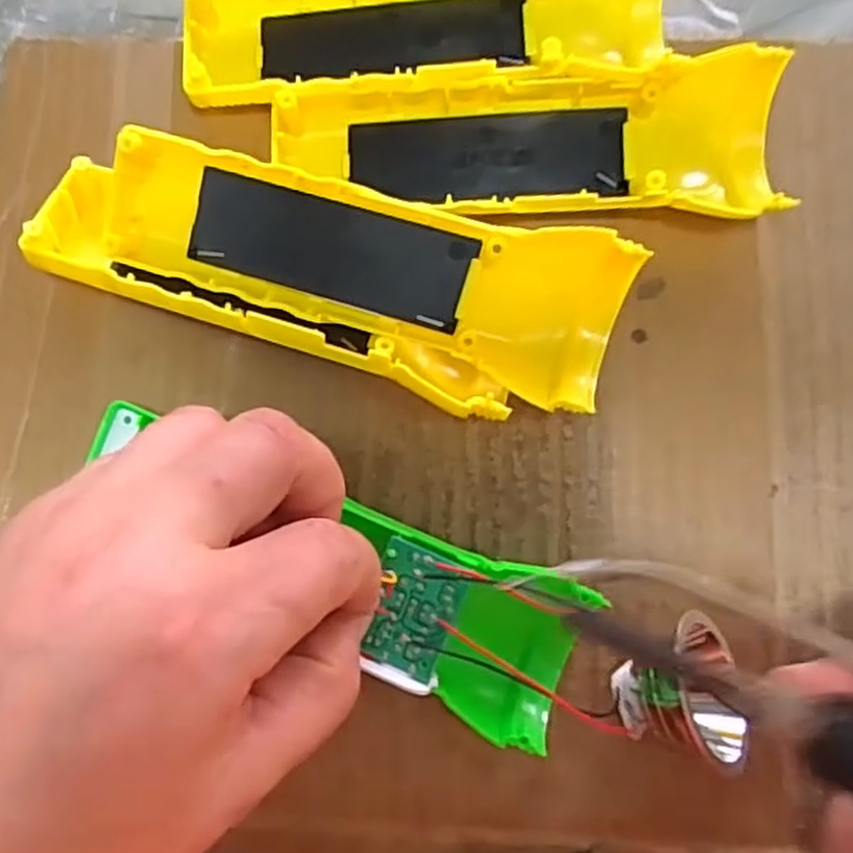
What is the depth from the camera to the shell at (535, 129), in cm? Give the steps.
Opposite edges: (271, 129), (767, 129)
Actual size across the line of sight ≈ 16.6 cm
Apparent size = 767 - 271 = 496 px
Focal length ≈ 770 px
Distance = focal length × actual size / apparent size = 770 × 16.6 / 496 = 25.8 cm
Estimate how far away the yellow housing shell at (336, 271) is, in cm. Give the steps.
Opposite edges: (35, 215), (610, 340)
Actual size across the line of sight ≈ 18.8 cm
Apparent size = √((610 - 35)² + (340 - 215)²) = 588 px
Distance = focal length × actual size / apparent size = 770 × 18.8 / 588 = 24.6 cm
